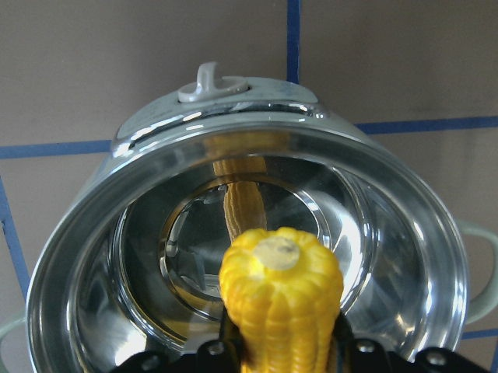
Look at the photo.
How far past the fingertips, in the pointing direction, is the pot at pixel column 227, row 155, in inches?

0.6 in

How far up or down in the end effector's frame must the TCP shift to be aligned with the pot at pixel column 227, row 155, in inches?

2.8 in up

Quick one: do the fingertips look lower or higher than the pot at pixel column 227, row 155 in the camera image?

Lower

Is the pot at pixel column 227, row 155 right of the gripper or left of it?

Left

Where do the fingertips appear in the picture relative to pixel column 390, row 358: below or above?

Above

